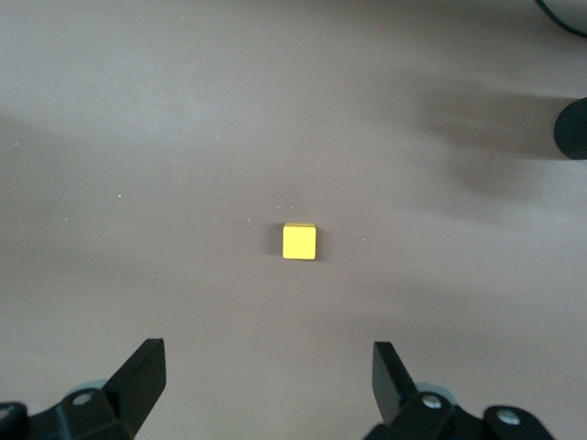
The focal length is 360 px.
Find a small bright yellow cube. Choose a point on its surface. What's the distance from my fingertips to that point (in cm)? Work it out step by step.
Where the fingertips would meet: pixel (272, 350), depth ≈ 16.4 cm
Small bright yellow cube: pixel (298, 234), depth ≈ 53.9 cm
Ahead = object depth − fingertip depth = 53.9 − 16.4 = 37.5 cm
Right of the fingertips ≈ 1.5 cm
Down from the fingertips ≈ -4.0 cm
Total distance = √(ahead² + right² + down²) = √(37.5² + 1.5² + (-4.0)²) = 37.7 cm
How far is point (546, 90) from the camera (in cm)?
55.2
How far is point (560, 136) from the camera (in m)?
0.54
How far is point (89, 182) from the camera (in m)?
0.59
